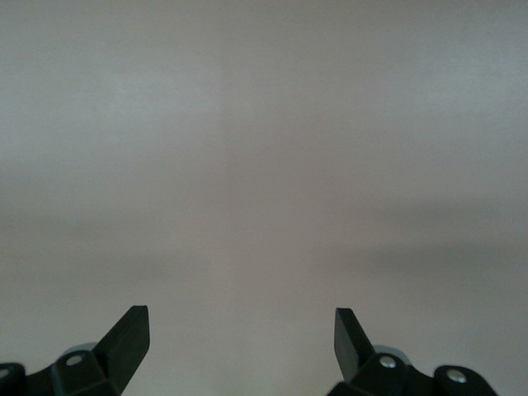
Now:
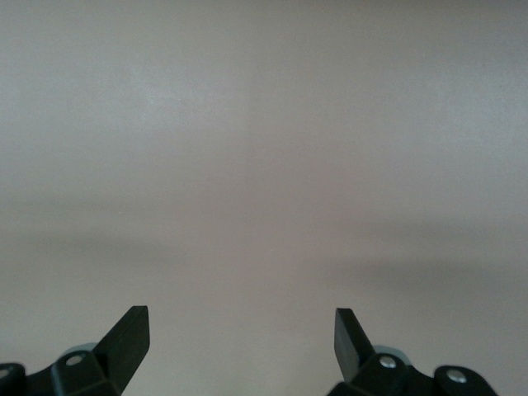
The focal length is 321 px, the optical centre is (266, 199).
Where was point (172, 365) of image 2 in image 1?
[170, 363]
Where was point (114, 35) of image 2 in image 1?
[71, 23]
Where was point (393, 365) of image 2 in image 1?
on the gripper
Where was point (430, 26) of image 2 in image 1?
out of view
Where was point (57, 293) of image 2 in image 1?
[45, 299]
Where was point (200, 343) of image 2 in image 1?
[196, 338]
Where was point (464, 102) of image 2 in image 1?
[448, 57]
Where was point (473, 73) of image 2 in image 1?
[456, 23]
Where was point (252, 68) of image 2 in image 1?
[220, 44]
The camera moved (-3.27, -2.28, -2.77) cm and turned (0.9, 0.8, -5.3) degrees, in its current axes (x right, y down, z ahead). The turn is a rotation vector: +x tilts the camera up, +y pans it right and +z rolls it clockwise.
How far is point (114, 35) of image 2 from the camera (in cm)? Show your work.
Match in image 1: (71, 23)
Lens distortion: small
Without the rotation = (71, 23) rotated by (-0.9, -0.8, 5.3) degrees = (84, 11)
Disparity in x = 84 - 114 = -30 px
Pixels from centre = 84 - 266 = -182 px
Depth = (focal length × move right - pixels from centre × move ahead) / disparity = (321 × (-3.27) - (-182) × (-2.77)) / (-30) = (-1049.67 - 504.14) / (-30) = -1553.81 / (-30) = 51.8 cm
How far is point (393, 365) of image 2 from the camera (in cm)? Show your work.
Match in image 1: it moves with the camera, so can't triangulate
Depth ≈ 10.2 cm
